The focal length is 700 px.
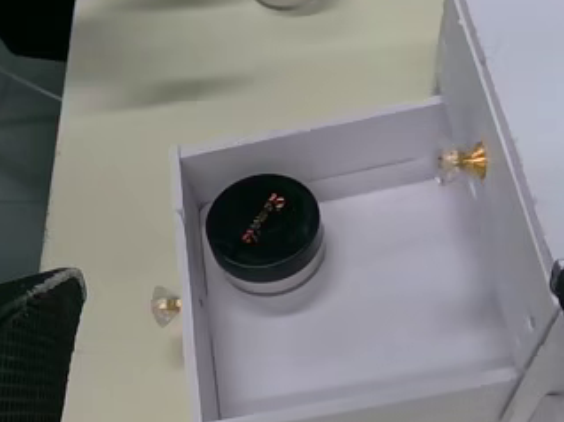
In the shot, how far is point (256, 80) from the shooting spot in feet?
1.408

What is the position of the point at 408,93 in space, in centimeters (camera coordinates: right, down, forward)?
(7.4, -6.9, 41.5)

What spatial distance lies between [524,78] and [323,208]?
5.06 inches

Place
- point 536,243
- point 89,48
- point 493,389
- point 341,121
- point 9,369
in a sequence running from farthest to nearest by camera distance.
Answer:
point 89,48 > point 341,121 > point 493,389 > point 536,243 > point 9,369

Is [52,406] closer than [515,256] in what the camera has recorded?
Yes

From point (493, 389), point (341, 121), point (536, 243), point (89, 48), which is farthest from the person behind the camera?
point (89, 48)

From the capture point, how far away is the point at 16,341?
0.250ft

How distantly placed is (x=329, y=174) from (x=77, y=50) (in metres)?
0.207

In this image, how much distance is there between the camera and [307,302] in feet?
1.065

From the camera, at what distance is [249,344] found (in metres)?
0.316

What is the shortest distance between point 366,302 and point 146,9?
0.874ft

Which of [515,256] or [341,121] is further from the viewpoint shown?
[341,121]

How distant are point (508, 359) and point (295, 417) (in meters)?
0.102

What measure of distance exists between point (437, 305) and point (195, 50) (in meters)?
0.232

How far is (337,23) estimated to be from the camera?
0.456m

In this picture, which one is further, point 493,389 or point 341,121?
point 341,121

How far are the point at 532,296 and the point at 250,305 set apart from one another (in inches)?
5.53

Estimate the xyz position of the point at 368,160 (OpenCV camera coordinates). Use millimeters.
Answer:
(42, -25, 345)

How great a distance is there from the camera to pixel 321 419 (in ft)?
0.831

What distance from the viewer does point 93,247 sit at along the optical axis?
0.363 metres

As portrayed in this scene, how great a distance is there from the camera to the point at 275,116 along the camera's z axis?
411 millimetres

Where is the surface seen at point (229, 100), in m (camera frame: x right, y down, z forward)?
(-0.032, -0.066, 0.421)

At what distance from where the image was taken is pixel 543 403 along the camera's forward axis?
248 mm
